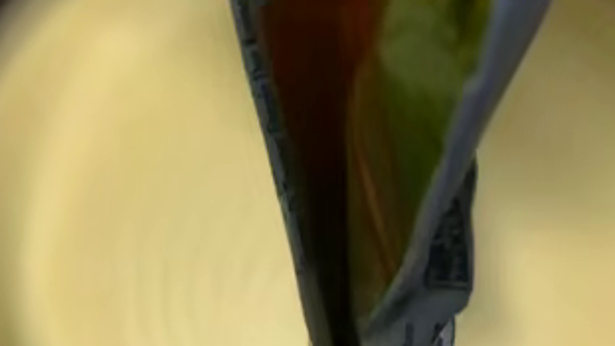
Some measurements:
**Question:** Kindly provide the distance between point (530, 265) and point (10, 228). In m, please.
**Answer:** Approx. 0.128 m

**Question:** Tell me how far it is between point (220, 273) and point (515, 236). In m, please.
**Answer:** Approx. 0.073 m

**Question:** Estimate how far from the lens point (515, 236) is. In m, please.
**Answer:** Approx. 0.154 m

**Question:** From the camera, how far is point (10, 228), in m?
**Answer:** Approx. 0.159 m

**Question:** Length of the straight line joining point (60, 26) and point (548, 234), in m?
**Answer:** Approx. 0.128 m

**Question:** the camera and point (60, 26) less than 0.08 m apart? (yes/no)
**Answer:** No

**Question:** From this vantage point, how far off is point (530, 265), in m?
**Answer:** Approx. 0.154 m

